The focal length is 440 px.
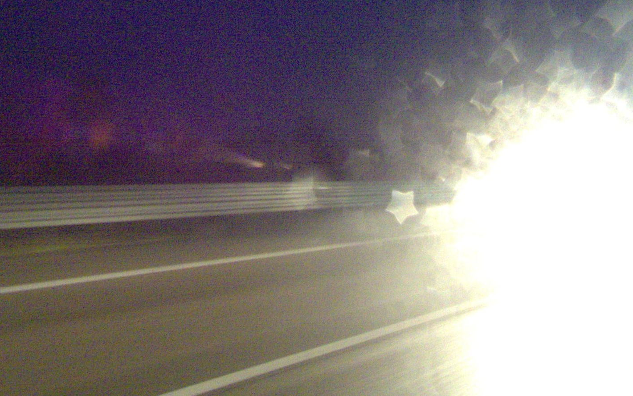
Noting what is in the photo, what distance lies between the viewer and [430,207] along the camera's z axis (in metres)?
14.4

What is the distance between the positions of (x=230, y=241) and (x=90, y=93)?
4938 cm

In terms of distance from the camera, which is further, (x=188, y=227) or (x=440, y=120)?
(x=188, y=227)

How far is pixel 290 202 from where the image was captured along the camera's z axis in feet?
39.1

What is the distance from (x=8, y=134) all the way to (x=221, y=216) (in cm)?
5570

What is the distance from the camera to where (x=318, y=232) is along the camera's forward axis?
1019 centimetres

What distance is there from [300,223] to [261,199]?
1.23 metres

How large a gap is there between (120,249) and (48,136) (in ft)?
153

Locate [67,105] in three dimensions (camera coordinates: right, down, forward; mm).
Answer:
(-28060, -10185, 52080)

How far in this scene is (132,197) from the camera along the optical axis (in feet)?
31.6

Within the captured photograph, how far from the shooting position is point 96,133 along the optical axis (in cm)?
5261

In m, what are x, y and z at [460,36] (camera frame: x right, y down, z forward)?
(0.38, -0.41, 1.12)

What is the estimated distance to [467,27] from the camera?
1100 mm

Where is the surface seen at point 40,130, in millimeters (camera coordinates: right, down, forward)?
(-28481, -6818, 48144)

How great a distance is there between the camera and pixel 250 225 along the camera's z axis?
1138 centimetres

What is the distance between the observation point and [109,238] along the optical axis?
9.49 meters

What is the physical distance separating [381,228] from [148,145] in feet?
213

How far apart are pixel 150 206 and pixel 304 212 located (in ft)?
18.1

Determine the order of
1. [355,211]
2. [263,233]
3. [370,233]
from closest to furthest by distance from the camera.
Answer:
[370,233], [263,233], [355,211]

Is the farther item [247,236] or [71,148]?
[71,148]

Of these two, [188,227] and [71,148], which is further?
[71,148]

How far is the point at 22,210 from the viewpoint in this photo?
28.3 feet

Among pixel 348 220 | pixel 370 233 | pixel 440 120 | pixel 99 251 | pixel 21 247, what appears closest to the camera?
pixel 440 120
